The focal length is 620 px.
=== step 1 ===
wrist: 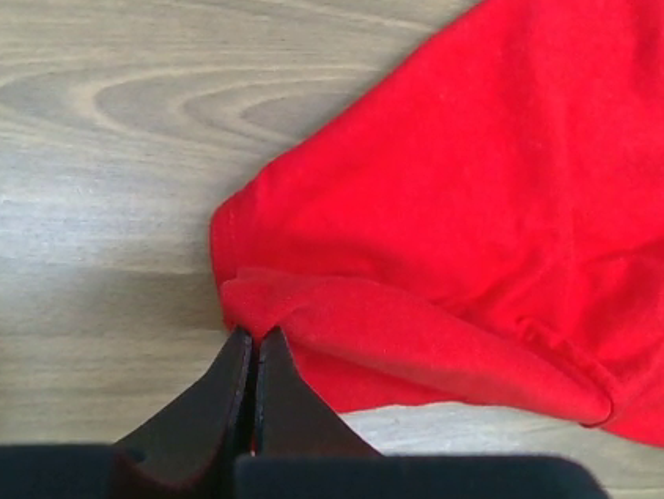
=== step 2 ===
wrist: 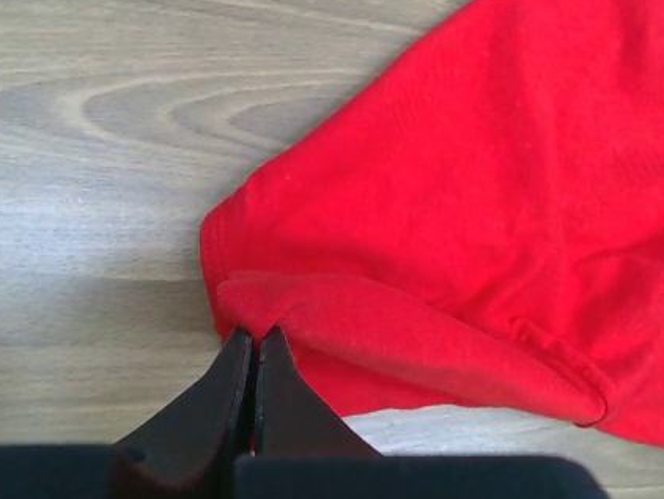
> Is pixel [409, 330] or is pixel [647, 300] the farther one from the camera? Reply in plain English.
I'd go with pixel [647, 300].
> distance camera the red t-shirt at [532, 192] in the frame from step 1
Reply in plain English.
Roughly 28.6 cm.
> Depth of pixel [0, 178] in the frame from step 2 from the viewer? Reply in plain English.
Its depth is about 21.9 cm.
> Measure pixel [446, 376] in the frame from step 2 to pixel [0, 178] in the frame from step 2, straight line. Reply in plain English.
My estimate is 18.7 cm.
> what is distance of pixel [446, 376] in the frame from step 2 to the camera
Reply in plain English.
Close to 24.9 cm.
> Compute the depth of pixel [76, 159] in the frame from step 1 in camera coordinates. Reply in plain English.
22.7 cm.
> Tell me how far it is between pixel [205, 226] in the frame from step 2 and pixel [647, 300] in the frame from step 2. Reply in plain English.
It's about 20.7 cm.
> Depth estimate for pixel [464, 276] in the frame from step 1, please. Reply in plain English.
Pixel [464, 276] in the frame from step 1 sits about 27.3 cm away.
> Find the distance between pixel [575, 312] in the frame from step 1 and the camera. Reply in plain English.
Looks like 29.5 cm.
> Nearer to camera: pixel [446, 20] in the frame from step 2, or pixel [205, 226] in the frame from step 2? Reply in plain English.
Should be pixel [205, 226] in the frame from step 2.
